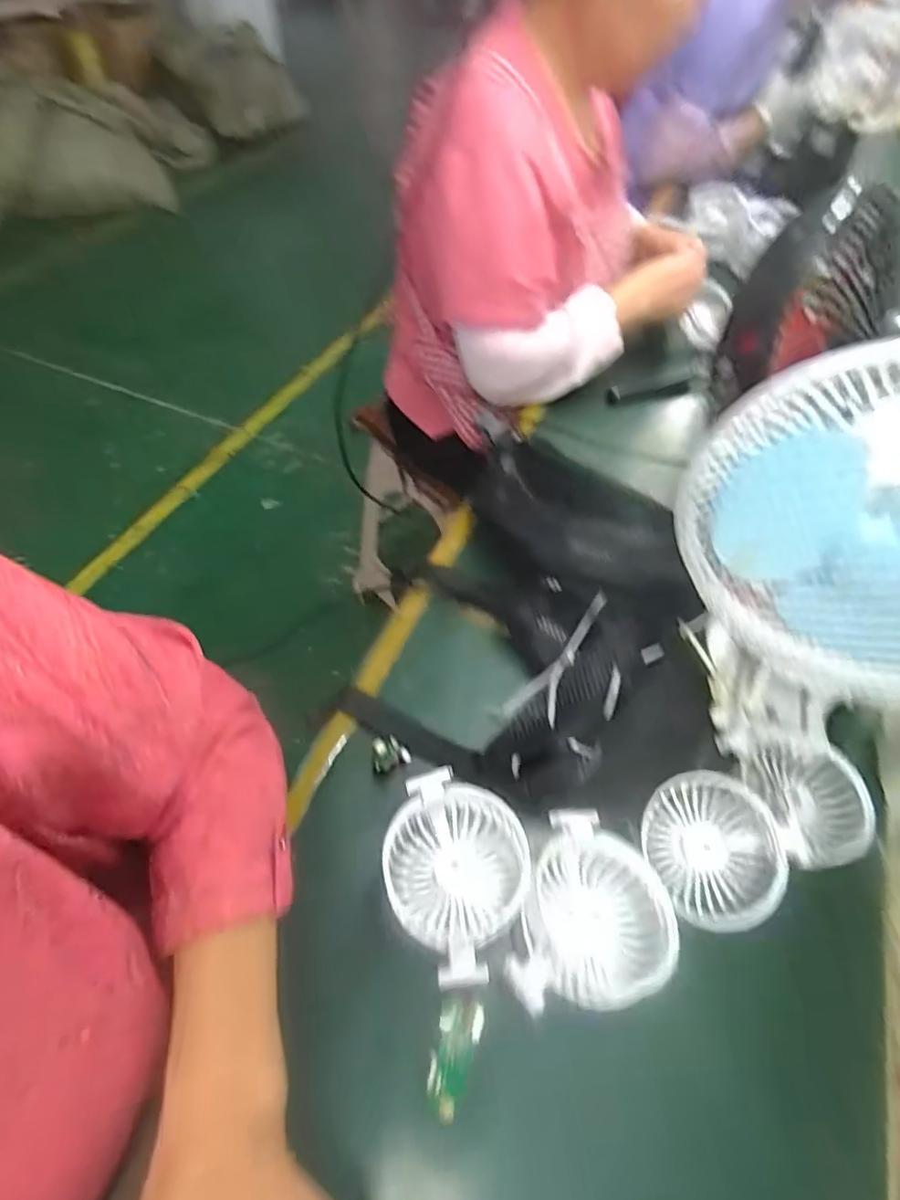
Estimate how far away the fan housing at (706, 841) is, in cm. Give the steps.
Edges: (716, 772), (716, 934)
Physical size ≈ 10.7 cm
Size in pixels = 934 − 772 = 162 px
Focal length ≈ 590 px
Depth = focal length × physical size ÷ size in pixels = 590 × 10.7 ÷ 162 = 39.0 cm
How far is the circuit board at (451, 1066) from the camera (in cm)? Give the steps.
Edges: (466, 993), (441, 1122)
Physical size ≈ 7.6 cm
Size in pixels = √((466 − 441)² + (1122 − 993)²) = 131 px
Depth = focal length × physical size ÷ size in pixels = 590 × 7.6 ÷ 131 = 34.2 cm
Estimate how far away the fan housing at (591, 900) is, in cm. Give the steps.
Edges: (591, 810), (591, 1011)
Physical size ≈ 12.3 cm
Size in pixels = 1011 − 810 = 201 px
Depth = focal length × physical size ÷ size in pixels = 590 × 12.3 ÷ 201 = 36.1 cm
